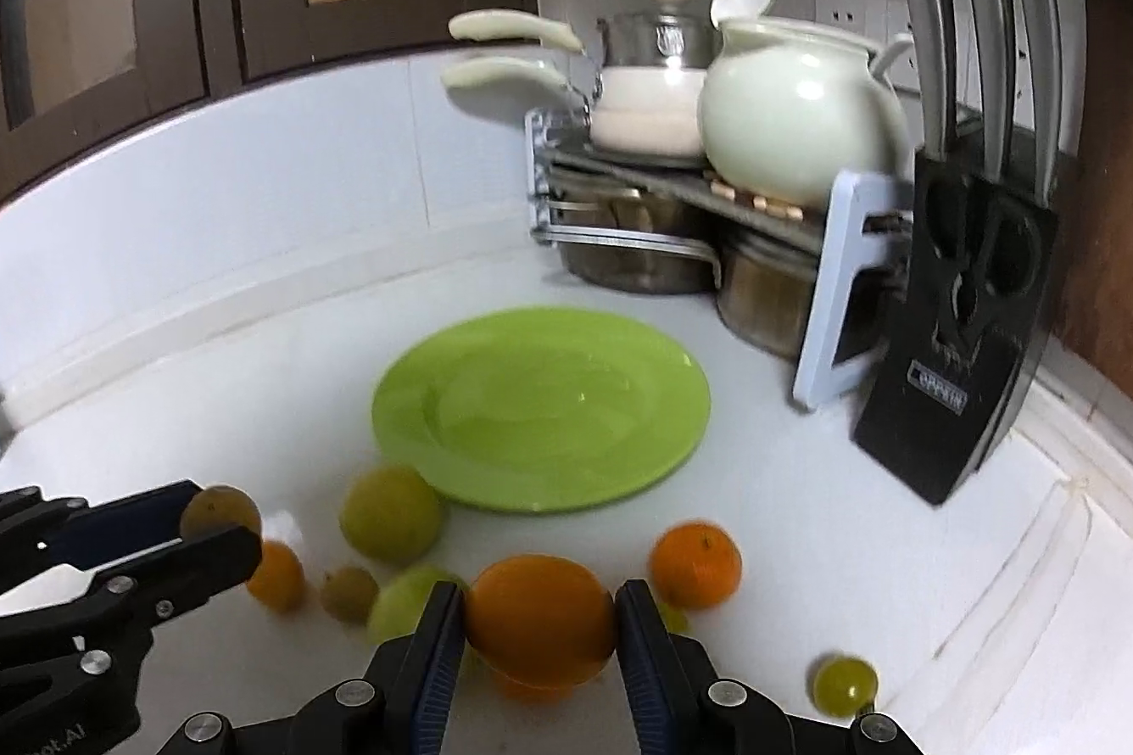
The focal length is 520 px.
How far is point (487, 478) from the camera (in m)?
0.287
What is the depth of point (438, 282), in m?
0.540
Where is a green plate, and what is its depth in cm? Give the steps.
Pixel: (529, 408)
Opposite edges: (372, 409), (709, 409)
Span in the image = 709 - 372 = 337 px
Real span ≈ 21.7 cm
Distance = focal length × real span / span in the image = 520 × 21.7 / 337 = 33.5 cm
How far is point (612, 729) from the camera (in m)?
0.191
